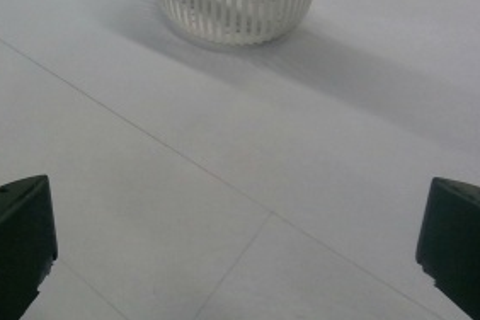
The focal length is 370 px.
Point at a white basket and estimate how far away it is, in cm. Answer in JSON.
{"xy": [232, 4], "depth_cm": 23.9}
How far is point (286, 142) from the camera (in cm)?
23.3
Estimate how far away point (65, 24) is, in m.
0.304
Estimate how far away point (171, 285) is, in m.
0.194
